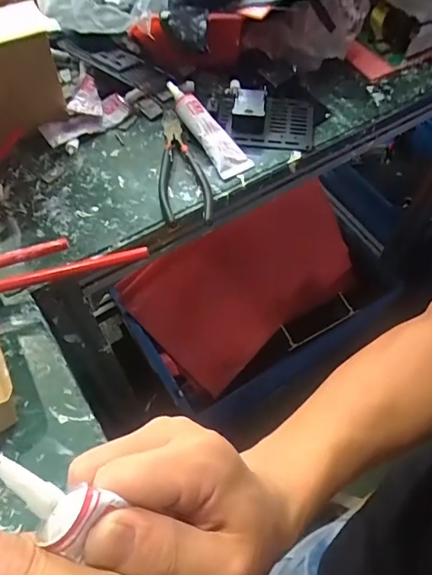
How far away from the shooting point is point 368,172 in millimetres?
1150

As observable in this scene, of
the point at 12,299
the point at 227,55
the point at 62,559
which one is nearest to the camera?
the point at 62,559

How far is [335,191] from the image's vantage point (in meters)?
1.14

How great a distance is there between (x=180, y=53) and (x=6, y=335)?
1.175 feet

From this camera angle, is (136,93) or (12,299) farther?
(136,93)

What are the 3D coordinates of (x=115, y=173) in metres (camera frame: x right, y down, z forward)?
(-0.103, -0.117, 0.469)

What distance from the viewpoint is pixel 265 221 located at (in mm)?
907

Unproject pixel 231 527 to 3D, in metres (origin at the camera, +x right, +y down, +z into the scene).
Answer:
(0.007, 0.102, 0.195)

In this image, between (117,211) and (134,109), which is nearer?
(117,211)

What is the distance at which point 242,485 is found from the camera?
202mm

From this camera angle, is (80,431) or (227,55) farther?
(227,55)

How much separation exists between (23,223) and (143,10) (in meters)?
0.26

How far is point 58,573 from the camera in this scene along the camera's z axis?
0.504 ft

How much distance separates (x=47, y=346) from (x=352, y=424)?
0.797 feet

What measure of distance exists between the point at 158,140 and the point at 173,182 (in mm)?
57

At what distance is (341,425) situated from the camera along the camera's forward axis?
29.0 cm

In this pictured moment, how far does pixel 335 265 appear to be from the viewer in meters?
1.02

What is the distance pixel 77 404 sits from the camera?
13.83 inches

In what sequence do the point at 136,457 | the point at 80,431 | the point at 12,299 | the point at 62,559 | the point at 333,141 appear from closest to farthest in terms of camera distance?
the point at 62,559, the point at 136,457, the point at 80,431, the point at 12,299, the point at 333,141

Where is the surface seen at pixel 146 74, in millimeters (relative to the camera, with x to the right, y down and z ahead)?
(-79, -243, 521)

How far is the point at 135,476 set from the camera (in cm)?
17.8

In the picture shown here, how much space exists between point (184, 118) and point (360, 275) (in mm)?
621

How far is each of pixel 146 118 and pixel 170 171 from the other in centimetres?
8.9
